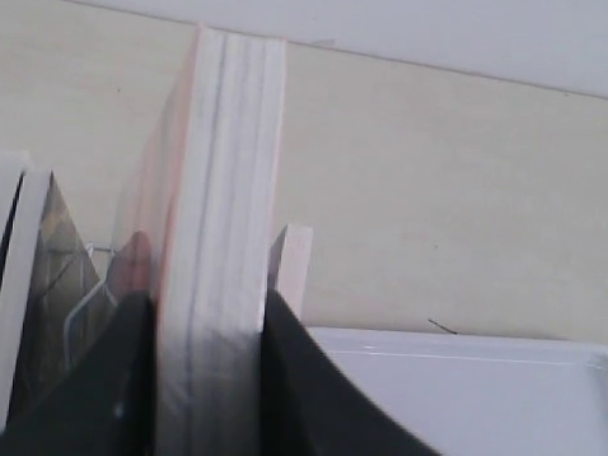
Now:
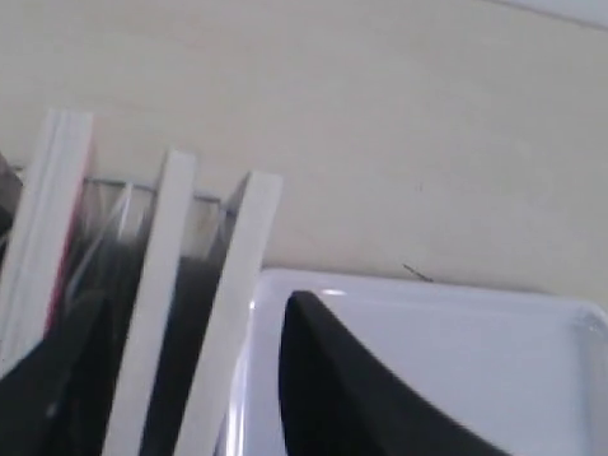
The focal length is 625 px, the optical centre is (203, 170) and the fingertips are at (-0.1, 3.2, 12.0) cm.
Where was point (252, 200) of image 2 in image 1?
[289, 249]
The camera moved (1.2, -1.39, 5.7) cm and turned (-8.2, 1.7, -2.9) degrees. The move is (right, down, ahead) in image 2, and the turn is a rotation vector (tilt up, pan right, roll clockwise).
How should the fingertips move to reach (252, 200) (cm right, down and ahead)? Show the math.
Same point in image 1: (289, 249)
Lens distortion: small
Corrected for the turn = (289, 249) rotated by (8.2, -1.7, 2.9) degrees = (268, 163)
Disparity in y = 163 − 200 = -37 px
Pixels from centre = 163 − 170 = -7 px
Depth = (focal length × move down − pixels from centre × move ahead) ÷ disparity = (625 × (-1.39) − (-7) × 5.7) ÷ (-37) = (-868.75 − (-39.9)) ÷ (-37) = -828.85 ÷ (-37) = 22.4 cm
Right of the camera = (x − centre x) × depth ÷ focal length = (252 − 203) × 22.4 ÷ 625 = 1.8 cm
Down from the camera = (y − centre y) × depth ÷ focal length = (200 − 170) × 22.4 ÷ 625 = 1.1 cm
From the fingertips = (right, down, depth) − fingertips = (1.8, 1.1, 22.4) − (-0.1, 3.2, 12.0) = (1.9, -2.1, 10.4) cm
If I closed now, would that point be between the fingertips? no
